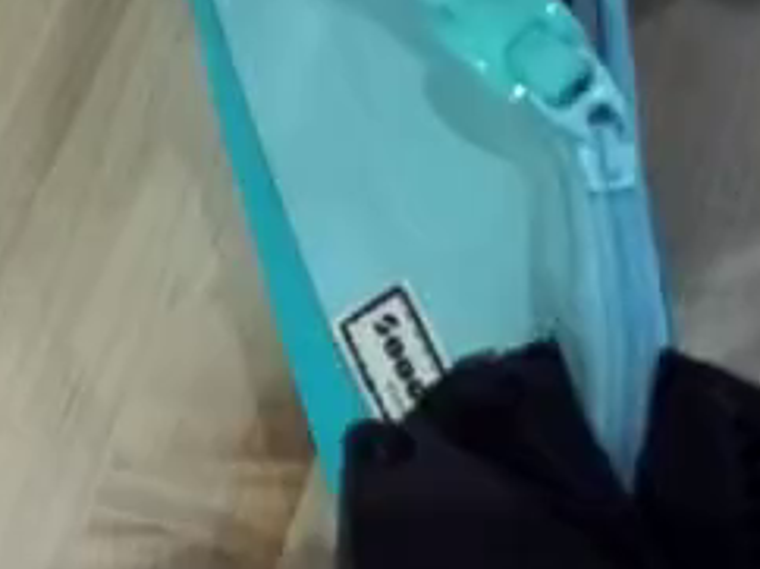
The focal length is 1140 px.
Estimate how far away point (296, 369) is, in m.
0.22
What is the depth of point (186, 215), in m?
0.29
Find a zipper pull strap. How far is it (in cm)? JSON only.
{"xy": [510, 29], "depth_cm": 19.0}
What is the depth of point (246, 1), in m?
0.22
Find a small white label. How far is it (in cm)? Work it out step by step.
Pixel: (384, 331)
Opposite edges: (357, 373), (432, 335)
Apparent span = √((432 - 357)² + (373 - 335)²) = 84 px
Physical span ≈ 1.6 cm
Depth = focal length · physical span / apparent span = 1140 · 1.6 / 84 = 21.7 cm
